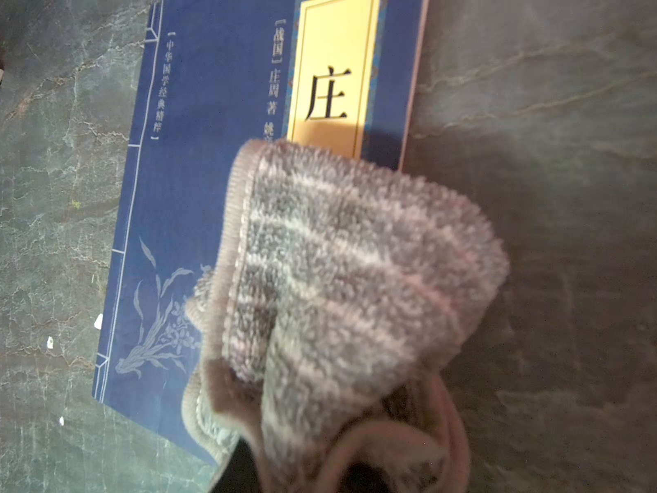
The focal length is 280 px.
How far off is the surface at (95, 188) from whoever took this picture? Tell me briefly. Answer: 15.3 centimeters, roughly.
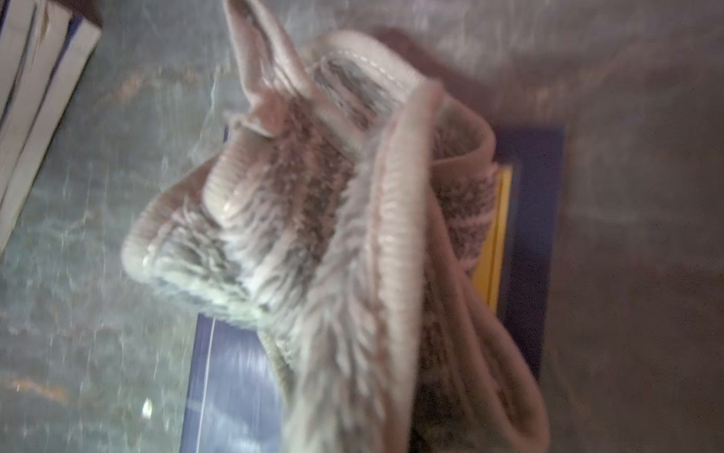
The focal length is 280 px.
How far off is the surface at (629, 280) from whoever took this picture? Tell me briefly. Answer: 8.9 centimeters, roughly.
